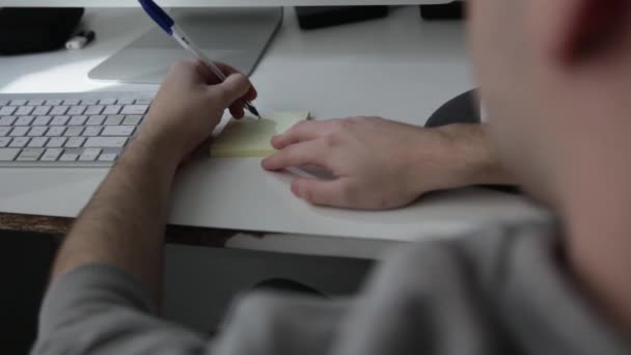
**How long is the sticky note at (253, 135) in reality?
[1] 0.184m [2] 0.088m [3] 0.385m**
[2] 0.088m

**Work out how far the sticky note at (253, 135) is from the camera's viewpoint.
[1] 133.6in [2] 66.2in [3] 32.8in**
[3] 32.8in

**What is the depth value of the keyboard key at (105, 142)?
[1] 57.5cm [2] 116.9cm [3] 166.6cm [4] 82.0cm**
[4] 82.0cm

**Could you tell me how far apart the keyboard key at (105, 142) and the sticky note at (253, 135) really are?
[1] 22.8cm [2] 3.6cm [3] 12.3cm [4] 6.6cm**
[3] 12.3cm

